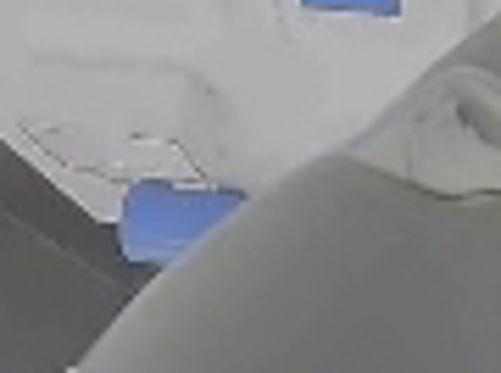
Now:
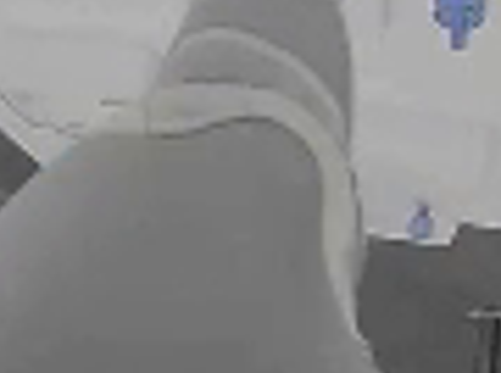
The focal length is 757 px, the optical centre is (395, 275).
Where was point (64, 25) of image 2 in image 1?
[86, 40]
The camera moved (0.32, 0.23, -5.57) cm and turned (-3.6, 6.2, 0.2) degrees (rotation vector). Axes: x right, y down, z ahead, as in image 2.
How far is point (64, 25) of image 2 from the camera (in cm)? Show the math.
Match in image 1: (86, 40)
Lens distortion: too large to triangulate
Depth by eye: about 26.7 cm
